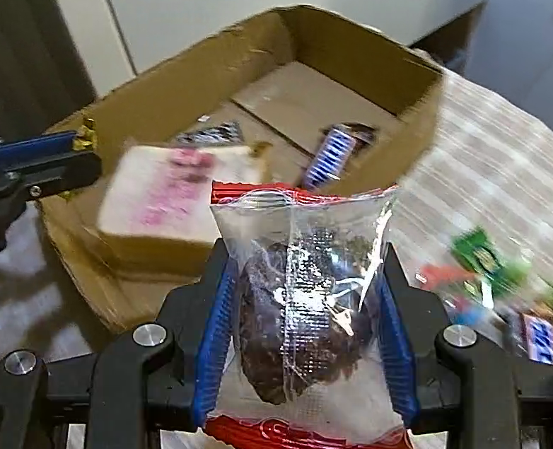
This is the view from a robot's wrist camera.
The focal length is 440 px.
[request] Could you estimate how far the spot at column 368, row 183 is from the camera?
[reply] 25.7 cm
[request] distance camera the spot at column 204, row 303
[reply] 9.3 cm
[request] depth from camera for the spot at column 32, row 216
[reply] 31.5 cm
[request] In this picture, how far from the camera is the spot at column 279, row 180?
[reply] 30.2 cm
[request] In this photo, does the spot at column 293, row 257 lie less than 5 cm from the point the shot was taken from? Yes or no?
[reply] no
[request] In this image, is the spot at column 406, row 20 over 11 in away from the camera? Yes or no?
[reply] yes
